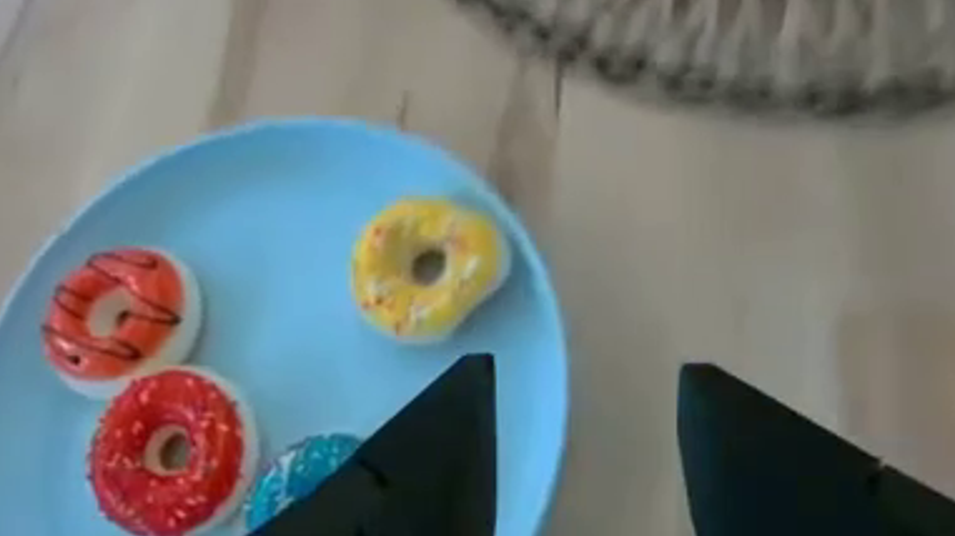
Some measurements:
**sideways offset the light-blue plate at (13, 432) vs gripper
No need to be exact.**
0.17 meters left

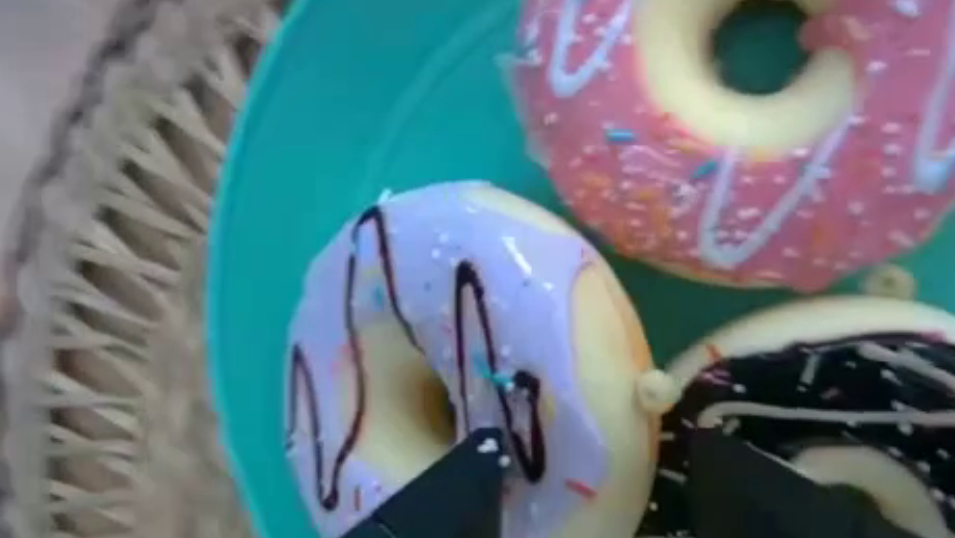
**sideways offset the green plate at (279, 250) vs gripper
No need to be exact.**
0.06 meters left

